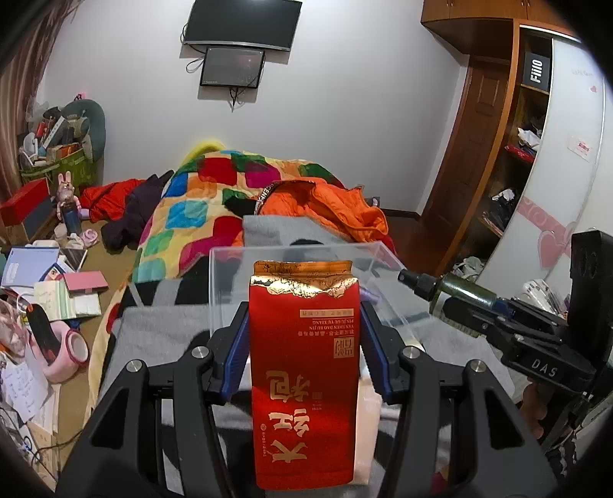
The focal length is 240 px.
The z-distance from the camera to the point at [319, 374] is 0.099 meters.
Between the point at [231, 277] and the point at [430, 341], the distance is 0.307 meters.
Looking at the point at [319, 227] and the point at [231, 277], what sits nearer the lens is the point at [231, 277].
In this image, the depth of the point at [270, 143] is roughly 1.645 meters.
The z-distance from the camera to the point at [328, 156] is 1.851 meters.
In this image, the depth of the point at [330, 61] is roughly 1.336 meters.
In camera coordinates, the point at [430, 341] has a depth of 0.300 meters.
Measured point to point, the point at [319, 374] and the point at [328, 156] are 1.940 meters apart.
